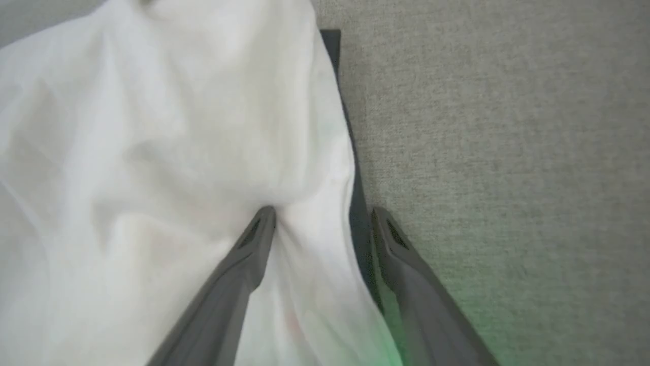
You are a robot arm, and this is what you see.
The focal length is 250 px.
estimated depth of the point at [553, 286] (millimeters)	77
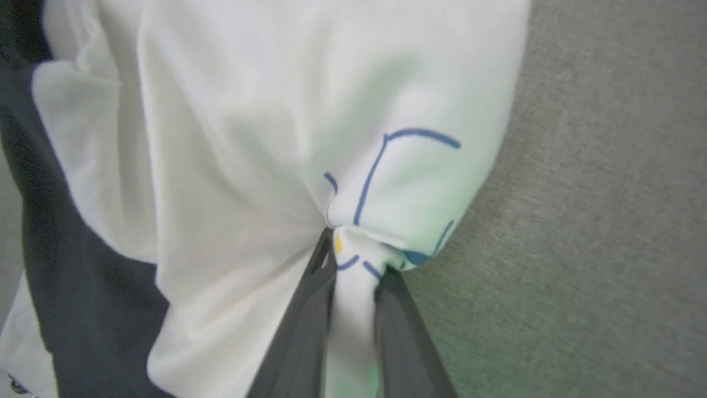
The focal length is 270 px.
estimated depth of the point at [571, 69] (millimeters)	105
